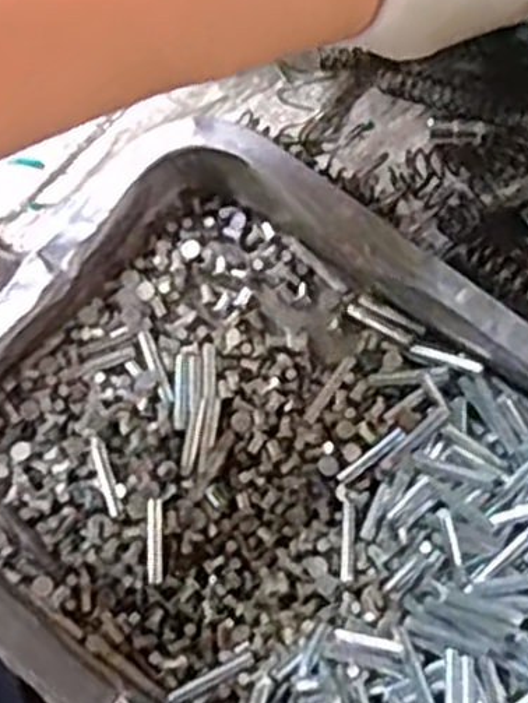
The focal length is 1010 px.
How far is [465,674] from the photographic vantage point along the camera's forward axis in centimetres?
32.2

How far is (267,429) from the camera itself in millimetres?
360

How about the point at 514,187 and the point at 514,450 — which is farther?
the point at 514,187

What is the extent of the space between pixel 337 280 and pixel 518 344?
7.3 cm

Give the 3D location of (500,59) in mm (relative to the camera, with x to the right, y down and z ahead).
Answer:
(101, -124, 414)

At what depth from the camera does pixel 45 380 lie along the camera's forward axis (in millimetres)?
366

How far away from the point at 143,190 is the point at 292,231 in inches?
2.22

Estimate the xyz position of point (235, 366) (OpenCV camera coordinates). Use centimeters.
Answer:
(-1.0, 0.5, 36.7)

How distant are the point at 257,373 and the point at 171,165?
8.2cm

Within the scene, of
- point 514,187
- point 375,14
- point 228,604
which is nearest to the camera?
point 375,14

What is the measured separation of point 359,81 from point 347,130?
21 mm

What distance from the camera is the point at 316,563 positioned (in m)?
0.34

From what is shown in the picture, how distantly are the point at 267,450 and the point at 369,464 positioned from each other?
3.6cm

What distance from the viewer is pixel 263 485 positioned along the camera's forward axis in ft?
1.16

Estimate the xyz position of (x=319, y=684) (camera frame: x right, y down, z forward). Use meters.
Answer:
(0.018, 0.103, 0.323)

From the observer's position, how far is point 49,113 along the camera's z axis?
270 millimetres

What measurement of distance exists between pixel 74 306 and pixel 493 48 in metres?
0.20

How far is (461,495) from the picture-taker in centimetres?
33.8

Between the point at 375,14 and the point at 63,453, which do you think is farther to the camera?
the point at 63,453

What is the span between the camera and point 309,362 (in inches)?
14.39

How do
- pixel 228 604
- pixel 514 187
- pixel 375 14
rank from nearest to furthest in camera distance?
pixel 375 14, pixel 228 604, pixel 514 187

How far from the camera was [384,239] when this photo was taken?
1.153ft
